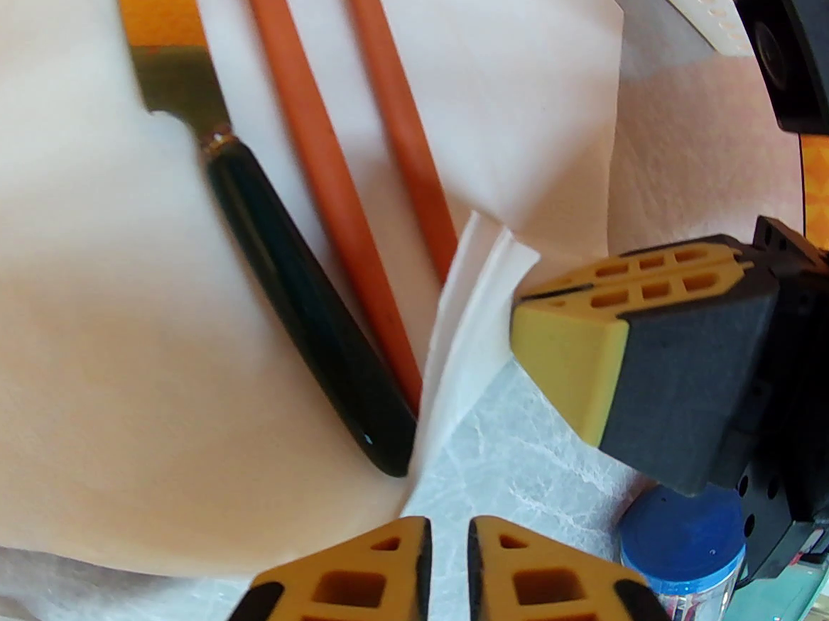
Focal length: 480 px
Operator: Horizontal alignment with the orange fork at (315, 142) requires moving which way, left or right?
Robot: Left
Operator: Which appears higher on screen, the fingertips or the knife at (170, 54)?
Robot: The knife at (170, 54)
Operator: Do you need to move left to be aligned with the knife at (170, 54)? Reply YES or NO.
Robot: YES
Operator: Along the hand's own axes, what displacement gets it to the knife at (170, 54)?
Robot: Left: 4.4 cm, then up: 9.0 cm, then forward: 2.3 cm
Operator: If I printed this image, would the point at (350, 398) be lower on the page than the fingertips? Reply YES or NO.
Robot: NO
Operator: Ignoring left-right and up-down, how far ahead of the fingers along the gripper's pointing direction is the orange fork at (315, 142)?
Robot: 3.3 cm
